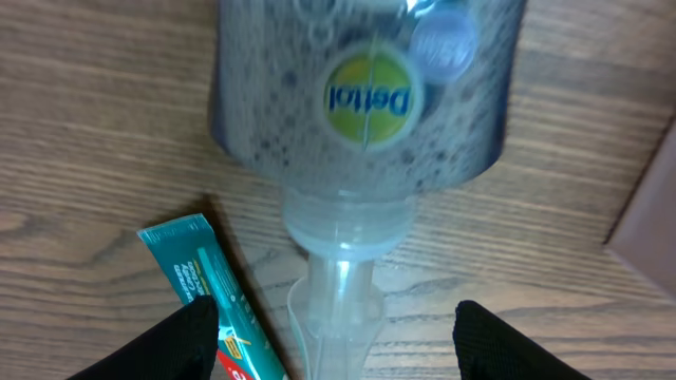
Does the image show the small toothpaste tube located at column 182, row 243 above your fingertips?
yes
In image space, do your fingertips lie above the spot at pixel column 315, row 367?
yes
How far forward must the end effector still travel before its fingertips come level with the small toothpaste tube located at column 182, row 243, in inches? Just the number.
1.6
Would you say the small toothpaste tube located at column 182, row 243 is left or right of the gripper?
left
